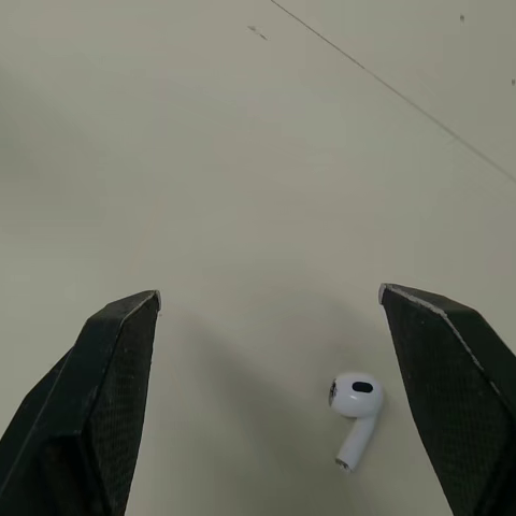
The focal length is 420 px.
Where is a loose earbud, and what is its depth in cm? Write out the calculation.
Position in the image: (358, 400)
Edge pixels: (356, 372), (356, 464)
Apparent span = 464 - 372 = 92 px
True span ≈ 2.8 cm
Distance = focal length · true span / apparent span = 420 · 2.8 / 92 = 12.8 cm
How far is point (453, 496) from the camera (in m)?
0.071
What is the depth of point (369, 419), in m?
0.135
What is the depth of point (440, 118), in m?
0.224
